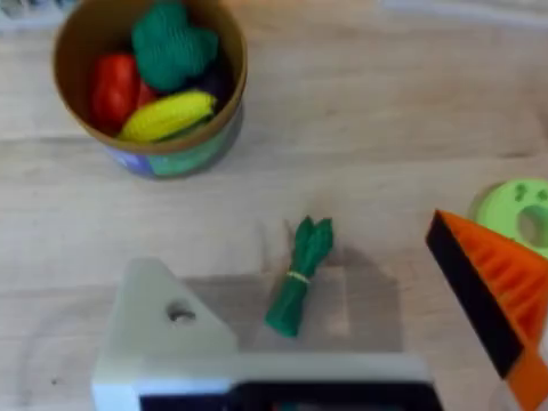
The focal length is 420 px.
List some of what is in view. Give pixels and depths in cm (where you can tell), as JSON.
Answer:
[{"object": "bucket", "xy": [153, 79], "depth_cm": 30.6}, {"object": "lime-green disc", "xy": [532, 217], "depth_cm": 39.8}, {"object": "plain white holder", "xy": [166, 331]}, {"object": "vegetable", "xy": [298, 275], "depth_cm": 34.2}]

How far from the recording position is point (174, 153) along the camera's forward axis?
299 mm

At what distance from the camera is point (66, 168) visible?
14.49 inches

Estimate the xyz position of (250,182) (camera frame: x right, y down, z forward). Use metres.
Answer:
(-0.022, -0.022, 0.383)

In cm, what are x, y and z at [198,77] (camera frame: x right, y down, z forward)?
(-5.8, -9.8, 31.6)

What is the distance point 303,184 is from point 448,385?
0.208 m

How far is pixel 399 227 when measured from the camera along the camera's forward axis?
388 millimetres

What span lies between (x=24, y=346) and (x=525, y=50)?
54.5 cm

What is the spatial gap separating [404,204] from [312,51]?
0.572ft

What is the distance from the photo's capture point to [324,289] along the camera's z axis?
0.367 meters

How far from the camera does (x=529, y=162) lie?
41.5 centimetres

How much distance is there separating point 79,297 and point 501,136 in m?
0.417

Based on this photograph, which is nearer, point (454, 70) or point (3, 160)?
point (3, 160)

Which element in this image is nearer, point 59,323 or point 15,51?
point 59,323

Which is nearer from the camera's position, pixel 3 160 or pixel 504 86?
pixel 3 160

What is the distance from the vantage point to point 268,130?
39.7 centimetres

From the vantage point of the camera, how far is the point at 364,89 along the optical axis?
41.6 cm

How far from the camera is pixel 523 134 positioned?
0.422 m
